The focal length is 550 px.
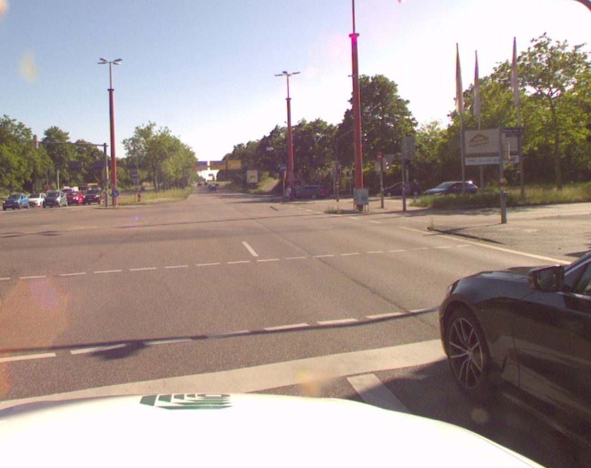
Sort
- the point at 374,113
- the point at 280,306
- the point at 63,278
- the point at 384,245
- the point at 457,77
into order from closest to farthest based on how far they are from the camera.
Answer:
the point at 280,306
the point at 63,278
the point at 384,245
the point at 457,77
the point at 374,113

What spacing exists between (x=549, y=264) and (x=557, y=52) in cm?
4058

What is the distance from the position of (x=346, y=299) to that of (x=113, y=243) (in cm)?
901

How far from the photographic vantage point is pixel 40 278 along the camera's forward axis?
9110mm

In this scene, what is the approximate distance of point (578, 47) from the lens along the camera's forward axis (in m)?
39.2

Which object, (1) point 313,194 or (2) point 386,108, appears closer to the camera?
(1) point 313,194

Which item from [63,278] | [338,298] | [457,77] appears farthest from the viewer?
[457,77]

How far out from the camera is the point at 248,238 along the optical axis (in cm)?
1645

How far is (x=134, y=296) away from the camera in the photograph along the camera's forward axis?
25.6 feet

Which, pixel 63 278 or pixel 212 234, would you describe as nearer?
pixel 63 278

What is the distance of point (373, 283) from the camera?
9.17 metres

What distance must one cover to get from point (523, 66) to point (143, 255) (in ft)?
118

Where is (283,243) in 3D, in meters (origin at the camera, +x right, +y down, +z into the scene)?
(-0.44, 0.24, 14.86)

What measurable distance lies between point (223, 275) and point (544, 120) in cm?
3609

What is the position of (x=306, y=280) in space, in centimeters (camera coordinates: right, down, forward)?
(9, 74, 947)

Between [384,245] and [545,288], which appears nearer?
[545,288]

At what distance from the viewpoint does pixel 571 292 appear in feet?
11.3

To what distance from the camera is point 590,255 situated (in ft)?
11.1

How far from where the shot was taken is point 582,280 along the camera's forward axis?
344 cm

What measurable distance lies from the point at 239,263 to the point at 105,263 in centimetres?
283

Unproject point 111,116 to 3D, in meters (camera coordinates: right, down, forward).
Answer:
(-16.11, -10.00, 45.15)

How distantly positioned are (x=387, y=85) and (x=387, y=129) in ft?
19.3

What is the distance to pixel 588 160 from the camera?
82.5m
